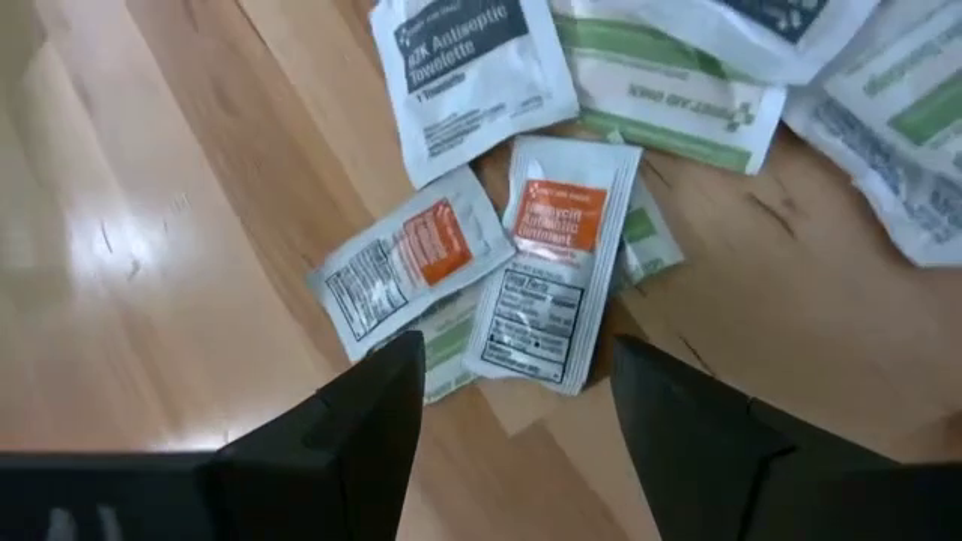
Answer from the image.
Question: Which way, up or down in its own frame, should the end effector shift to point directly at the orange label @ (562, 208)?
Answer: Up.

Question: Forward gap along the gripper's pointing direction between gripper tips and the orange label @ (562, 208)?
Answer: 0.8 inches.

